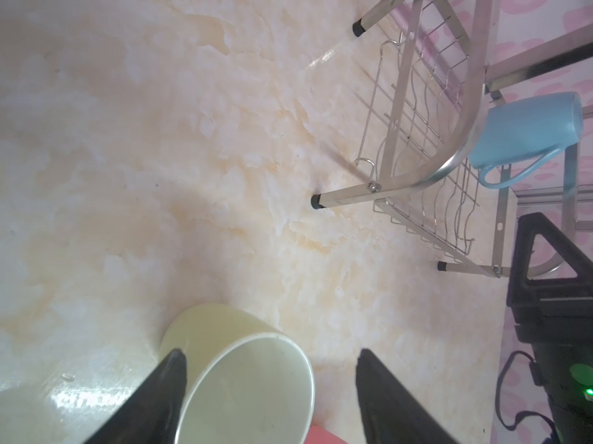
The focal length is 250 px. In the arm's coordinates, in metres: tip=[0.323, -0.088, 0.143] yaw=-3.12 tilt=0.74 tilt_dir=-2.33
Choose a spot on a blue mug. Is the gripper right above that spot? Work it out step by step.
Blue mug: at (527, 131)
Spot straight below the gripper: (177, 292)
Error right in the picture ≈ 0.404 m
Error up in the picture ≈ 0.167 m
Picture right, in the arm's axes = (cos(yaw), sin(yaw)) = (cos(-3.12), sin(-3.12)) = (-1.000, -0.022)
Picture up, in the arm's axes = (-sin(yaw), cos(yaw)) = (0.022, -1.000)
Move = error right × picture right + error up × picture up = 0.404 × (-1.000, -0.022) + 0.167 × (0.022, -1.000) = (-0.400, -0.176) m
Target = tip + move = (0.323, -0.088) + (-0.400, -0.176) = (-0.077, -0.264) m
Length of the move = √((-0.400)² + (-0.176)²) = 0.437 m
Lined up (within 0.02 m)? 0.437 ≥ 0.02, so no
